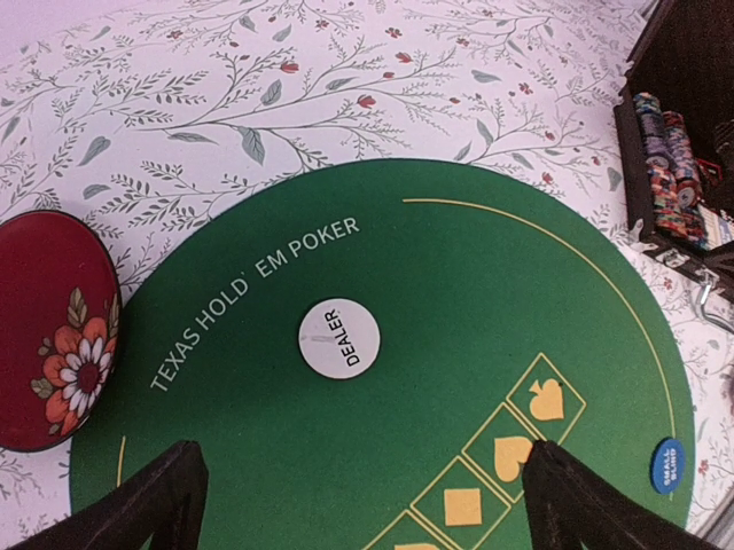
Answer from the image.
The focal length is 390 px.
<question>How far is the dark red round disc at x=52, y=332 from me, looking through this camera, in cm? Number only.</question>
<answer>19.0</answer>
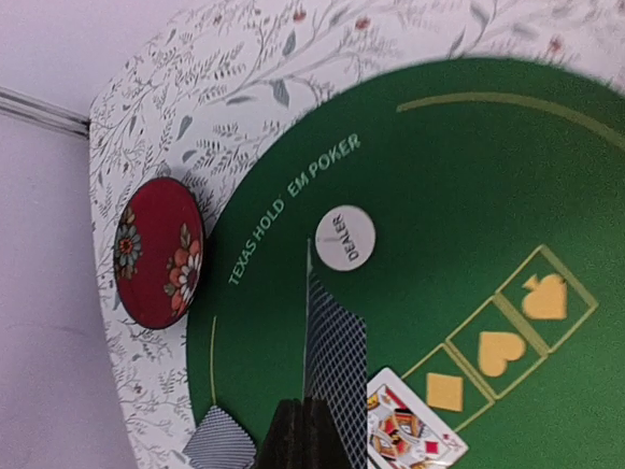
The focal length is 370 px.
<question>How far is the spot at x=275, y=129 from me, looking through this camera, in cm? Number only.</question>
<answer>31.5</answer>
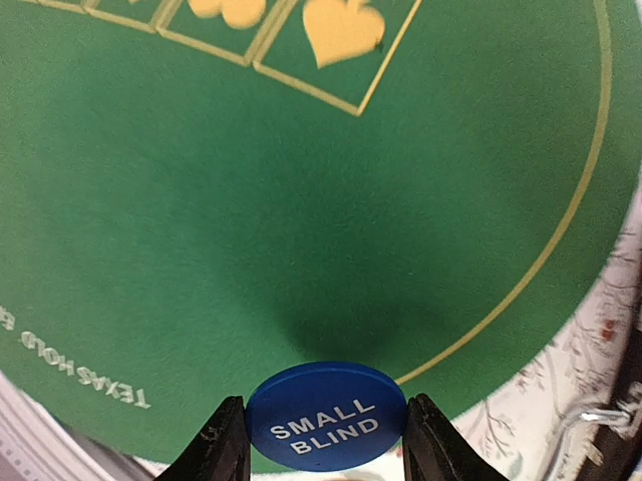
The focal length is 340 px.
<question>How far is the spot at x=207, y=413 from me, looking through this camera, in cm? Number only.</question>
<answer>13.6</answer>
